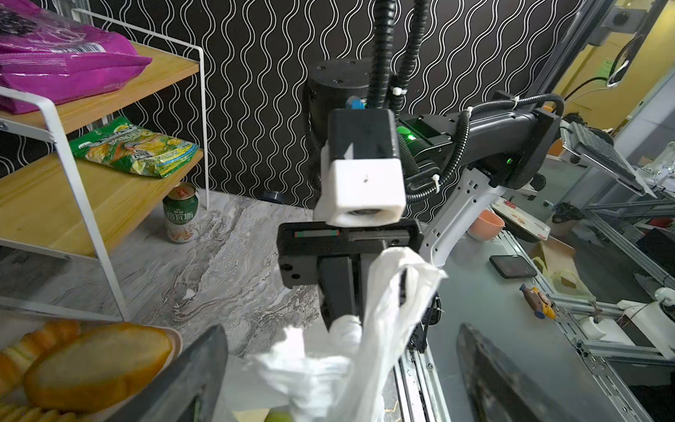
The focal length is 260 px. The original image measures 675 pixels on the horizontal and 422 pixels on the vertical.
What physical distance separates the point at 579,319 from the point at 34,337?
3.808 feet

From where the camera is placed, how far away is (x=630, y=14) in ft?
1.608

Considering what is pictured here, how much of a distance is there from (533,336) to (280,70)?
2.806 ft

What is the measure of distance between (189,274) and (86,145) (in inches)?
10.73

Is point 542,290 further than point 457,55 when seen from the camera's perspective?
Yes

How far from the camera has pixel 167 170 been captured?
47.6cm

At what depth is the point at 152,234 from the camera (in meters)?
0.580

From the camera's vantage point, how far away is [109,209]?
15.75 inches

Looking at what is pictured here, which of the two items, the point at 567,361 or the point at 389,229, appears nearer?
the point at 389,229

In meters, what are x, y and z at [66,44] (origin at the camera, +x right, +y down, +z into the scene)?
(-0.266, -0.153, 0.251)

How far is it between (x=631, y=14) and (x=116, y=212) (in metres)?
1.009

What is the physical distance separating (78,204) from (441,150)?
393 millimetres

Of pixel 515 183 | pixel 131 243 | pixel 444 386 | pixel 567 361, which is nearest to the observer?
pixel 515 183

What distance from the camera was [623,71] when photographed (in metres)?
0.423

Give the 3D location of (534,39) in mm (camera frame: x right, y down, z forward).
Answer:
(445, -361, 550)

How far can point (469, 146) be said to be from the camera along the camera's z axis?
1.046ft

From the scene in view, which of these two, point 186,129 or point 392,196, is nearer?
point 392,196

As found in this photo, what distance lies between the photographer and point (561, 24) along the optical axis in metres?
0.532

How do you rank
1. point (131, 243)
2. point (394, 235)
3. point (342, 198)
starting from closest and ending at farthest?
point (342, 198), point (394, 235), point (131, 243)

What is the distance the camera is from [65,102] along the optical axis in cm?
26.3

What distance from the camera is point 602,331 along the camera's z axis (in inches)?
27.59

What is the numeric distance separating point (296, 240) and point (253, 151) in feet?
1.972

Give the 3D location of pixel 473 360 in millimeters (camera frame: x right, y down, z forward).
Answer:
(44, 45, 86)
